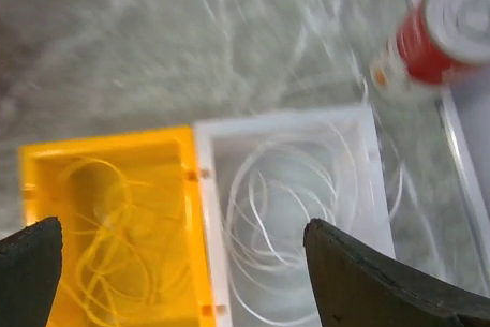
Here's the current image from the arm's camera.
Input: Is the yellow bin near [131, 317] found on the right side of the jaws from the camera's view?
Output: Nope.
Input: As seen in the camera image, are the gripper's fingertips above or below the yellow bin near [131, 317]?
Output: Above.
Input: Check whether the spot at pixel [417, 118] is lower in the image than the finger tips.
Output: Nope.
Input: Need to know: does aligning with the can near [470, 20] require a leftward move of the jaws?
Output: Nope.
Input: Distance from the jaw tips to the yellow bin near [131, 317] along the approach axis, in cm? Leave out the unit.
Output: 5.1
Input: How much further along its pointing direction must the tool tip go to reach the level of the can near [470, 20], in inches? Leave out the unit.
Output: 6.6
